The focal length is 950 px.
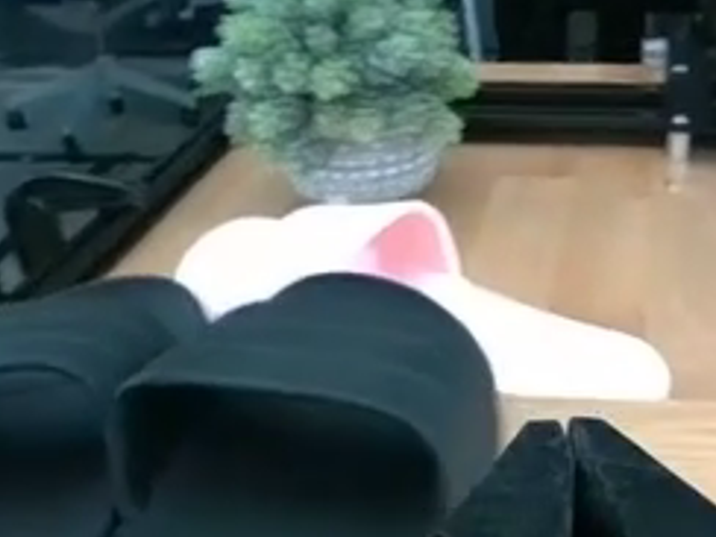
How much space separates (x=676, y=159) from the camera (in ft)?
1.959

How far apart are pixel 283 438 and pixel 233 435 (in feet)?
0.045

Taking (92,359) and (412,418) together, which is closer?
(412,418)

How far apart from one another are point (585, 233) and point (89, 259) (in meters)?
0.271

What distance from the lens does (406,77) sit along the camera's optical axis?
514 millimetres

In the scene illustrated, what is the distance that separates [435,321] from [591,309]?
0.564 ft

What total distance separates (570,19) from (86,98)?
2.660 meters

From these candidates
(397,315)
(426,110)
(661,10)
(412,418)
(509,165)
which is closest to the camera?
(412,418)

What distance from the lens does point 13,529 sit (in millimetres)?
261

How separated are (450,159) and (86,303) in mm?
367

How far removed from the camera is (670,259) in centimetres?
49.3

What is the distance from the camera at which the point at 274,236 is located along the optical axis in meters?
0.464

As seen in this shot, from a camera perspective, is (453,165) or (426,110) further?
(453,165)

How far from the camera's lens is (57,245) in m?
0.576

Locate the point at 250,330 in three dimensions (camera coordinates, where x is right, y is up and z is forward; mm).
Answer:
(-29, -18, 276)

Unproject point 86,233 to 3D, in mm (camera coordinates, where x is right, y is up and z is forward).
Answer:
(-149, 19, 553)

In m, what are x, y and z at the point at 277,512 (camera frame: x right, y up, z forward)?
(-0.021, -0.065, 0.256)

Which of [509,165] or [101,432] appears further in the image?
[509,165]

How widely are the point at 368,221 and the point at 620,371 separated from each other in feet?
0.440

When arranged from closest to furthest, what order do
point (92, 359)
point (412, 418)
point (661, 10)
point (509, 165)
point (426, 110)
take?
point (412, 418), point (92, 359), point (426, 110), point (509, 165), point (661, 10)

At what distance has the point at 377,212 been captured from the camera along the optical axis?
431 mm

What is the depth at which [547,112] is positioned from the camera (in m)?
0.661

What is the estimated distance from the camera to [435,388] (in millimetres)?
259
